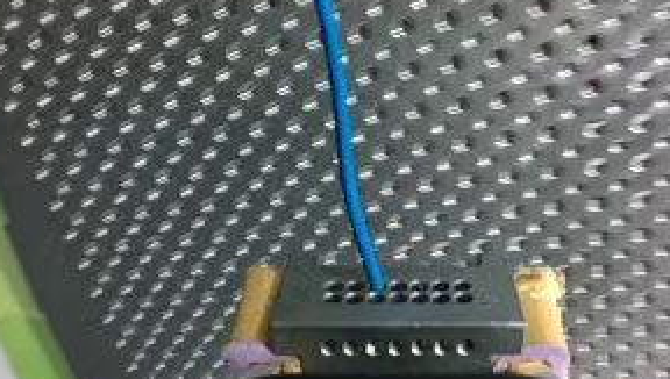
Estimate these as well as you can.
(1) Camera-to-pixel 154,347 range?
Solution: Depth: 44.9 centimetres.
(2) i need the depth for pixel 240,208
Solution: Roughly 38.2 centimetres from the viewpoint.
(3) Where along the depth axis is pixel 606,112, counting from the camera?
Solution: Its depth is about 30.9 centimetres.
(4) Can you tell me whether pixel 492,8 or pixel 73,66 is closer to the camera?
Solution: Pixel 492,8 is the nearer one.
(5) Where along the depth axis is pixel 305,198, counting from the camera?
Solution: Looks like 37.0 centimetres.
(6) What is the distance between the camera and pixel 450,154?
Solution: That's 33.8 centimetres.
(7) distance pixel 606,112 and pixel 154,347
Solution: That's roughly 30.4 centimetres.
